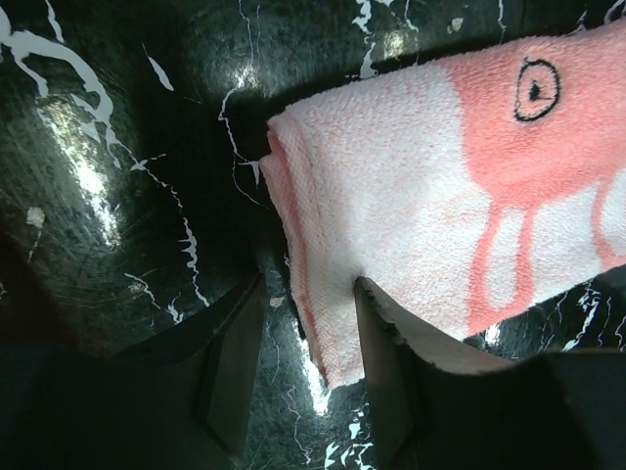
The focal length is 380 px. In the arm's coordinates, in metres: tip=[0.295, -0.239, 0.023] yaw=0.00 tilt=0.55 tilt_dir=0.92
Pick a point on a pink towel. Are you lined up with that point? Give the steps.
Pink towel: at (460, 180)
Spot straight below the gripper: (309, 288)
Offset right in the picture ~ 0.050 m
Offset up in the picture ~ 0.043 m
Picture right, in the arm's axes = (cos(yaw), sin(yaw)) = (cos(0.00), sin(0.00)) = (1.000, 0.000)
Picture up, in the arm's axes = (-sin(yaw), cos(yaw)) = (0.000, 1.000)
Move = offset right * picture right + offset up * picture up = 0.050 * (1.000, 0.000) + 0.043 * (0.000, 1.000) = (0.050, 0.043) m
New position = tip + move = (0.295, -0.239) + (0.050, 0.043) = (0.345, -0.196) m
Length of the move = sqrt(0.050**2 + 0.043**2) = 0.066 m
Lined up (within 0.02 m)? 0.066 >= 0.02, so no
